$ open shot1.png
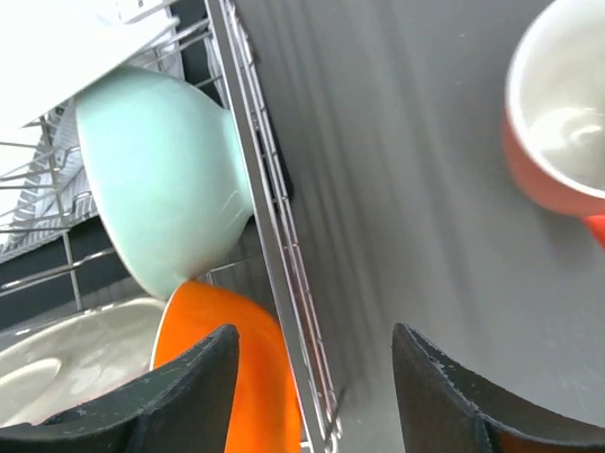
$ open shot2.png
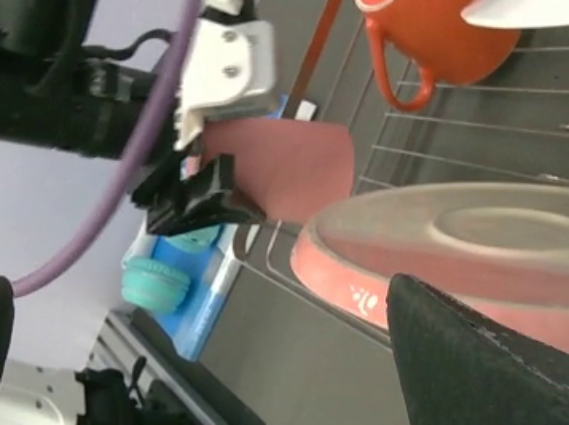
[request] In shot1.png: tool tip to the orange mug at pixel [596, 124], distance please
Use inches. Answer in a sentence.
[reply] Measured at the fingertips, my distance to the orange mug at pixel [596, 124] is 8.0in.
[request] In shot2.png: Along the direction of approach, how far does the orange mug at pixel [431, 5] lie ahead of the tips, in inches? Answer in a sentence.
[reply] Counting only the direction the gripper points, the orange mug at pixel [431, 5] is ahead of the jaw tips by 11.3in.
